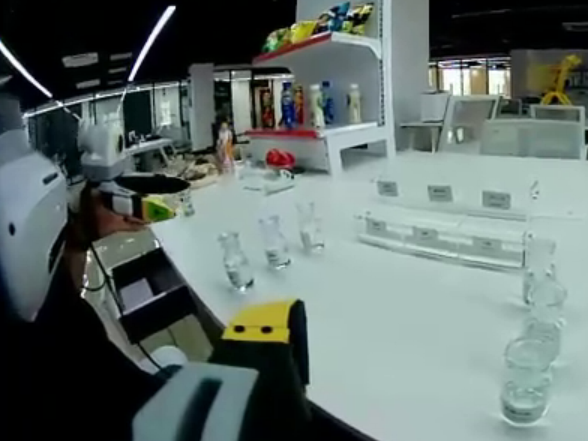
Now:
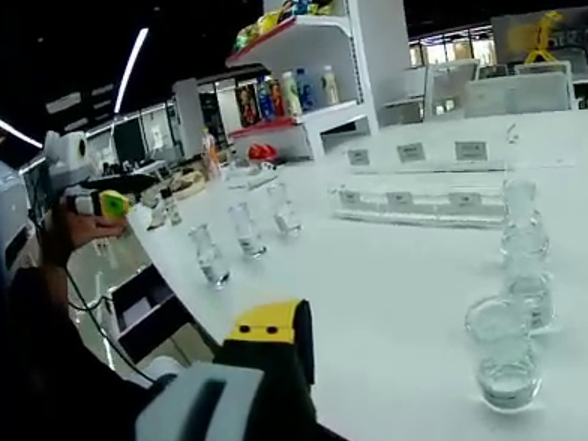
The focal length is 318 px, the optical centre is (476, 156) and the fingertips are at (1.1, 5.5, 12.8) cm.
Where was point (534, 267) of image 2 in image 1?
[552, 315]
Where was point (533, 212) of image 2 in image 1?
[550, 264]
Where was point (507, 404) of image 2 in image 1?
[523, 418]
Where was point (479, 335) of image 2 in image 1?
[515, 363]
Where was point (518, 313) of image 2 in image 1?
[545, 350]
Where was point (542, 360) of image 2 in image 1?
[552, 387]
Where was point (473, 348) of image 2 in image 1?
[501, 373]
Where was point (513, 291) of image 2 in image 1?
[531, 331]
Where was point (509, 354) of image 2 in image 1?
[528, 380]
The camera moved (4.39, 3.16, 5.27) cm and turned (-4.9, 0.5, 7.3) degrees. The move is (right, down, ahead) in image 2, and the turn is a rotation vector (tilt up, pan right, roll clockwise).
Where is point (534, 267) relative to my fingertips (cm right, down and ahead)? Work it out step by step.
Match in image 1: (552, 315)
Lens distortion: too large to triangulate
Estimated depth ≈ 22.7 cm
Right of the camera ≈ 4.4 cm
Down from the camera ≈ 8.4 cm
From the fingertips = (right, down, depth) - fingertips = (4.4, 8.4, 22.7) - (1.1, 5.5, 12.8) = (3.3, 2.9, 9.9) cm
Between the fingers? no
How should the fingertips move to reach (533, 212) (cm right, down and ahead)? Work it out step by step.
Match in image 1: (550, 264)
Lens distortion: too large to triangulate
Estimated depth ≈ 34.0 cm
Right of the camera ≈ 6.2 cm
Down from the camera ≈ 6.1 cm
From the fingertips = (right, down, depth) - fingertips = (6.2, 6.1, 34.0) - (1.1, 5.5, 12.8) = (5.1, 0.6, 21.2) cm
Between the fingers? no
